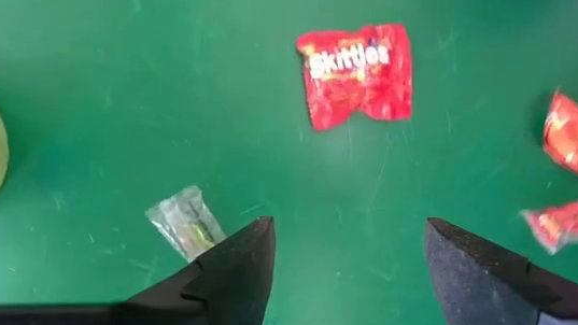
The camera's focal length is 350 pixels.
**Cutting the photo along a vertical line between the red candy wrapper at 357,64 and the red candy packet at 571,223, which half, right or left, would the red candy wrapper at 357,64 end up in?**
left

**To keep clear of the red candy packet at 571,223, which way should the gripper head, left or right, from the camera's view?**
left

